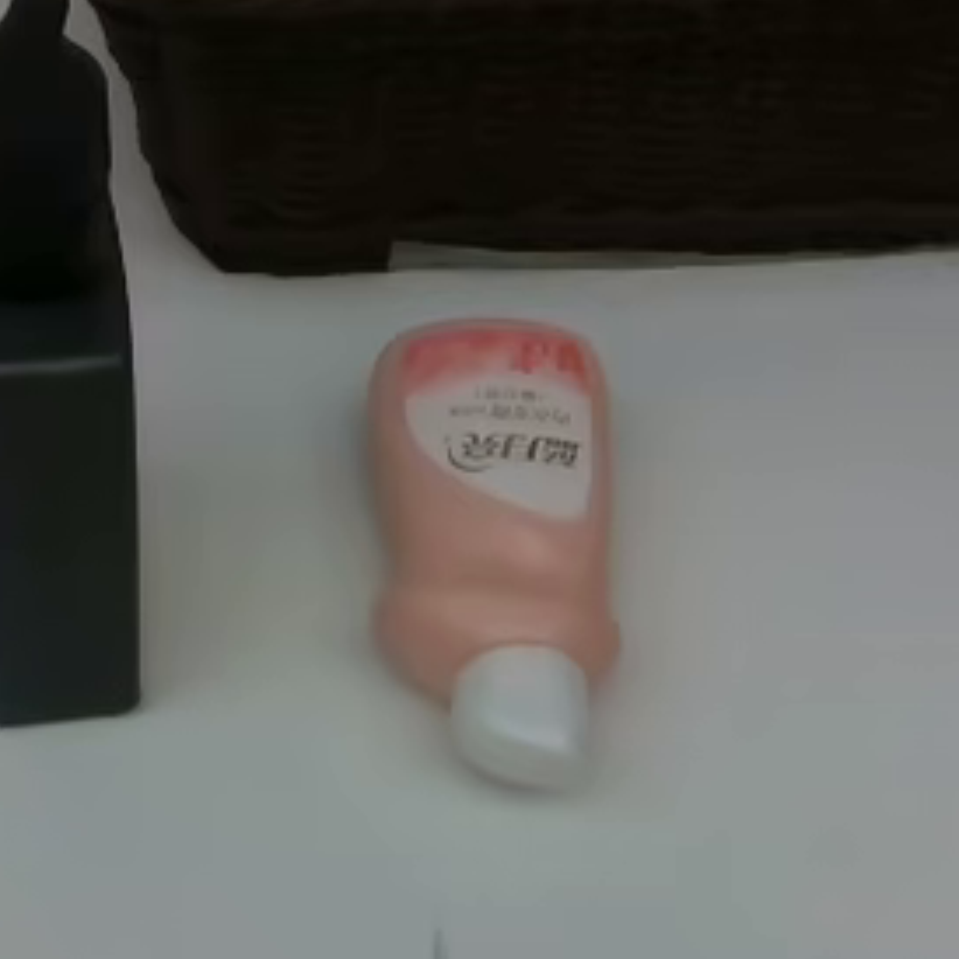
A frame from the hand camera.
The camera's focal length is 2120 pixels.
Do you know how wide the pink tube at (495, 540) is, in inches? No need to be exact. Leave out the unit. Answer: 2
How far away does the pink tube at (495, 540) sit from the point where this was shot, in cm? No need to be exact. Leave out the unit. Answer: 45
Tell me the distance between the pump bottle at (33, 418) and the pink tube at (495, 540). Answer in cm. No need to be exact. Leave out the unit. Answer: 11
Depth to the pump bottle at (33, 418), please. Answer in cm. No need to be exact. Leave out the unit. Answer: 37
